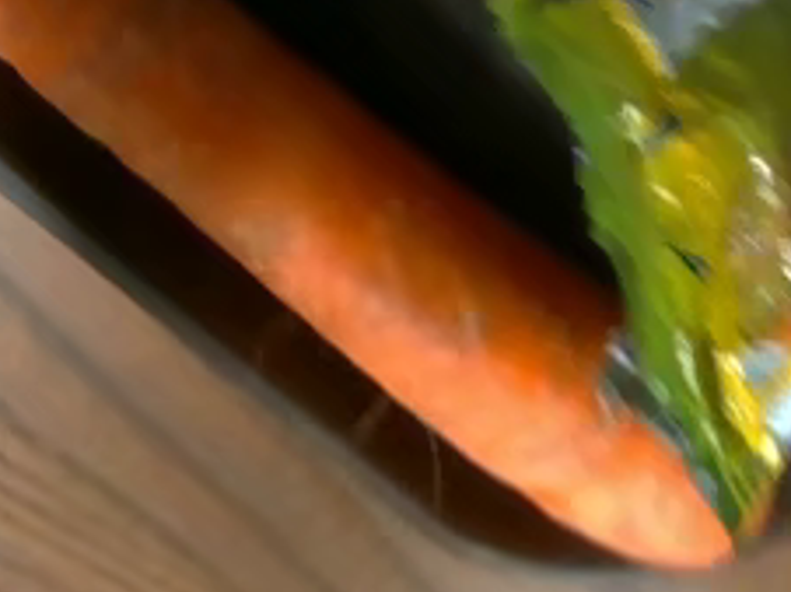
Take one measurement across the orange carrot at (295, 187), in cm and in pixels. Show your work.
Physical size: about 2.1 cm
Endpoints: (239, 261), (359, 106)
Size in pixels = sqrt((359 - 239)^2 + (261 - 106)^2) = 196 px
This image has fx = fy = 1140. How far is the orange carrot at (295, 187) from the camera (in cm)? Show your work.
Distance = focal length * physical size / size in pixels = 1140 * 2.1 / 196 = 12.2 cm
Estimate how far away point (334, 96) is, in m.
0.12
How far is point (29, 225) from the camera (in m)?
0.14
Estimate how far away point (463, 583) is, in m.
0.19
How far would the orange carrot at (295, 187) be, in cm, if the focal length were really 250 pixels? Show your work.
Distance = focal length * physical size / size in pixels = 250 * 2.1 / 196 = 2.7 cm
